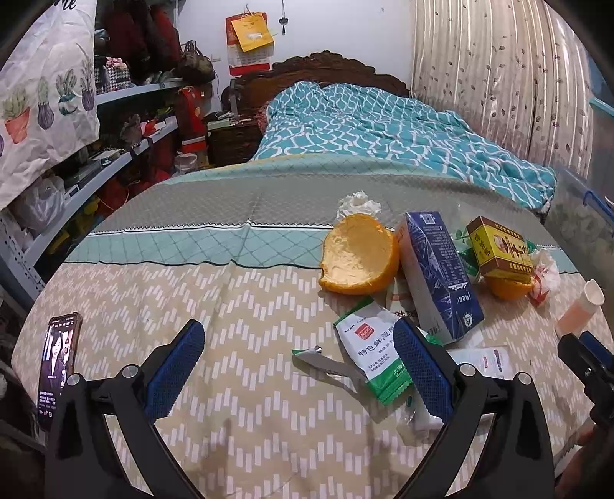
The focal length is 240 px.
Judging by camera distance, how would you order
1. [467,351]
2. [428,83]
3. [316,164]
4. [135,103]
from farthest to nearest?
[428,83], [135,103], [316,164], [467,351]

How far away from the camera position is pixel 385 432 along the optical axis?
136 mm

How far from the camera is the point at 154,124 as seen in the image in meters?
1.17

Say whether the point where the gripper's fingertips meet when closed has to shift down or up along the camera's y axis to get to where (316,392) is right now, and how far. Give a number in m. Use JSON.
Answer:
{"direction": "down", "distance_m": 0.072}

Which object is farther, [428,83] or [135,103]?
[428,83]

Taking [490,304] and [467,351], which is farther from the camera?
[490,304]

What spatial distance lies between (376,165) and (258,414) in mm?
552

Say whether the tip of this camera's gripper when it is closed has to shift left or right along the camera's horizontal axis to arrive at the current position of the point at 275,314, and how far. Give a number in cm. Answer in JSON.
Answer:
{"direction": "left", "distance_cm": 2.5}

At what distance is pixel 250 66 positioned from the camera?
5.222 ft

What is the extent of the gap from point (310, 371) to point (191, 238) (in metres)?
0.25

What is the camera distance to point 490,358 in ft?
0.46

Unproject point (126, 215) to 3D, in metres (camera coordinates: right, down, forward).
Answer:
(-0.371, -0.090, 0.393)

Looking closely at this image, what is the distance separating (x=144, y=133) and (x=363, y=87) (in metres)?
1.93

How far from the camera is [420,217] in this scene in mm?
197

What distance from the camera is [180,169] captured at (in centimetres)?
170.5

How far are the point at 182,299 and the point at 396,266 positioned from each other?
22.0 cm

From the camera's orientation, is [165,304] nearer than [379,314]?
No

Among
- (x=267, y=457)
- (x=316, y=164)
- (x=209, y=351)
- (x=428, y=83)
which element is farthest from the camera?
(x=428, y=83)

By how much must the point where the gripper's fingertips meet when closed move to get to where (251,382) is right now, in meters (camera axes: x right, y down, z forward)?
(-0.041, 0.067, 0.041)

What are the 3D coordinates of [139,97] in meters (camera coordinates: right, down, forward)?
(-1.071, -1.067, 1.002)

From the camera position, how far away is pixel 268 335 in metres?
0.21

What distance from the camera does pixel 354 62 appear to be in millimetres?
1624

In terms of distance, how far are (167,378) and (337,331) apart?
16.6 centimetres

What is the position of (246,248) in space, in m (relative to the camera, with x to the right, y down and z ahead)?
(-0.071, -0.013, 0.297)

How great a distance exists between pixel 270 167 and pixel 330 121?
85.7 cm

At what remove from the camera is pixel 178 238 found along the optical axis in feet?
1.05

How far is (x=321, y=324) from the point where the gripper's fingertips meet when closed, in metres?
0.09
